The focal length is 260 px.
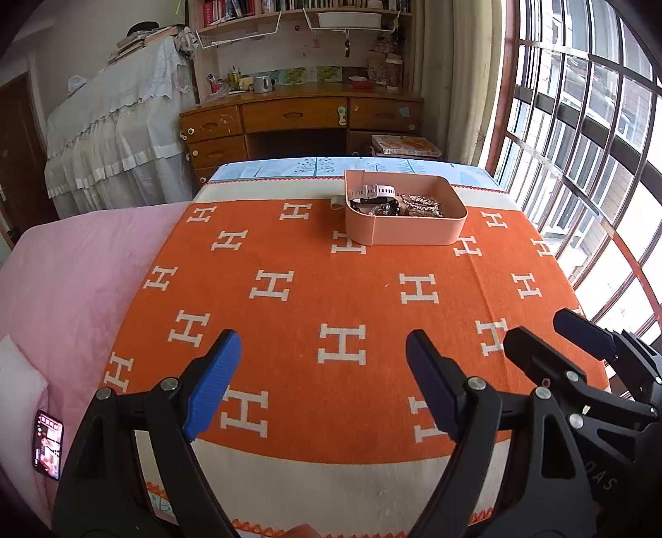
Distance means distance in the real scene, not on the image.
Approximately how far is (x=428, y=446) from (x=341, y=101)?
1.165m

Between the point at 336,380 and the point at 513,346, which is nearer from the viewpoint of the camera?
the point at 513,346

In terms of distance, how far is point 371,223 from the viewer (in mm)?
311

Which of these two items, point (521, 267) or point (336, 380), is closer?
point (336, 380)

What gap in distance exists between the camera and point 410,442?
167 millimetres

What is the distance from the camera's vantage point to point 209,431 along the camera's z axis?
17.6 cm

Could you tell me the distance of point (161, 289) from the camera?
29.5 cm

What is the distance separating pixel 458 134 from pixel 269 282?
0.753 metres

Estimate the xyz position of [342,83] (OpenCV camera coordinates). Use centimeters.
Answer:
(10.4, -103.1, 122.8)

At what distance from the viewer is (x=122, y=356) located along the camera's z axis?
22.1 cm

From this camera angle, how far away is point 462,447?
0.046 m

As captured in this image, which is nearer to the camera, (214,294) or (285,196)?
(214,294)

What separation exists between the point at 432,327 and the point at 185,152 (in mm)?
1469

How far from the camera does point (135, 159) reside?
1.016 m

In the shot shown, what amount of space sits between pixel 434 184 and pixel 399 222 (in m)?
0.155

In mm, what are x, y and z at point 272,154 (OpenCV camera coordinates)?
(-292, -594, 1331)

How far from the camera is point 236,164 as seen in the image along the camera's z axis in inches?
22.13
